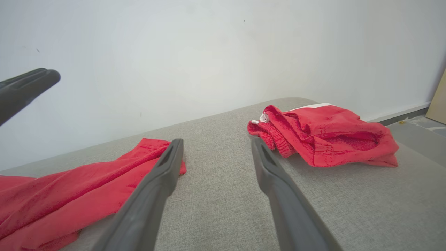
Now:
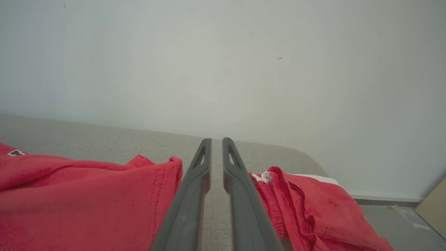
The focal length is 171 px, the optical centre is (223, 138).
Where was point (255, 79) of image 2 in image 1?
[229, 50]
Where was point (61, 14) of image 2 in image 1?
[40, 61]
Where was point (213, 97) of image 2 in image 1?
[198, 81]
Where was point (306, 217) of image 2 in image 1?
[303, 128]
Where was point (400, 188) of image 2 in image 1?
[405, 100]
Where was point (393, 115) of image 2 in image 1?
[370, 33]
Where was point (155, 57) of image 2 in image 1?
[134, 66]
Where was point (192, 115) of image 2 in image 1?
[186, 106]
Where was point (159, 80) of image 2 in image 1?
[145, 85]
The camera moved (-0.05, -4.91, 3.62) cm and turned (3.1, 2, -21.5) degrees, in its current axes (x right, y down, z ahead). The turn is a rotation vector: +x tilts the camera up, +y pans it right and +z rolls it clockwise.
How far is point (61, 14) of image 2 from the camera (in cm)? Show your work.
Same point in image 1: (40, 61)
Lens distortion: too large to triangulate
Depth ~ 41.2 cm
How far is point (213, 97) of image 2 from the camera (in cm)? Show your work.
Same point in image 1: (198, 81)
Lens distortion: small
Corrected for the turn = (198, 81) rotated by (-3.1, -2, 21.5) degrees = (213, 85)
Parallax in y = 85 - 97 = -12 px
Pixels from centre = 85 - 138 = -53 px
Depth = (focal length * move down - pixels from centre * move ahead) / parallax = (171 * (-4.91) - (-53) * 3.62) / (-12) = (-839.61 - (-191.86)) / (-12) = -647.75 / (-12) = 54.0 cm
